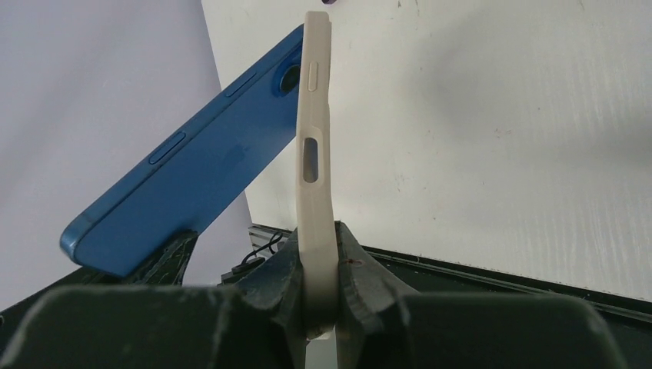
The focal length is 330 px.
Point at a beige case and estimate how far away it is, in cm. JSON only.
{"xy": [317, 242], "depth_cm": 9.9}
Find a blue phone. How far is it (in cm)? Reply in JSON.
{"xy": [173, 194], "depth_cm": 14.3}
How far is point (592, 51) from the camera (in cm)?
17.9
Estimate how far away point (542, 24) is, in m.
0.196
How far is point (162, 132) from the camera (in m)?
0.754
